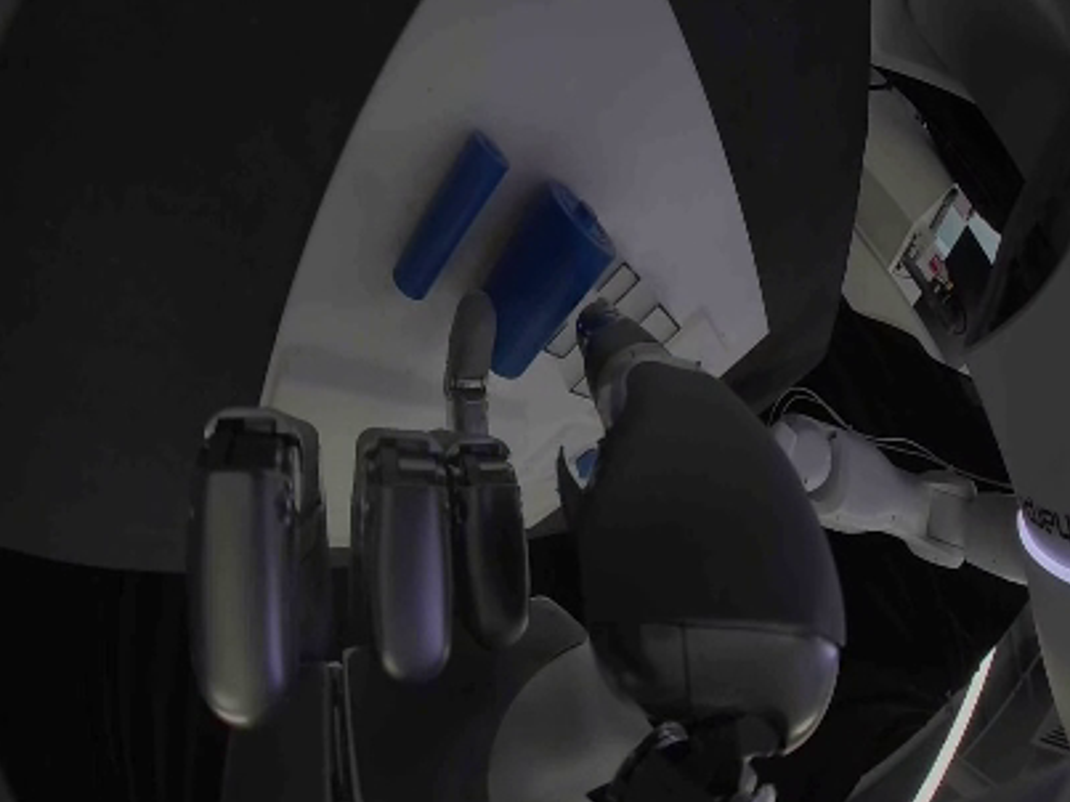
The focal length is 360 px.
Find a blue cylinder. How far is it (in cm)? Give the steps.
Position in the image: (558, 250)
Edge pixels: (500, 256), (572, 310)
Span in pixels = √((572 − 500)² + (310 − 256)²) = 90 px
Real span ≈ 3.1 cm
Distance = focal length × real span / span in pixels = 360 × 3.1 / 90 = 12.4 cm
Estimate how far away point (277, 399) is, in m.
0.144
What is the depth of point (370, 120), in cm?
8.7
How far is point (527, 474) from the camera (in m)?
0.334
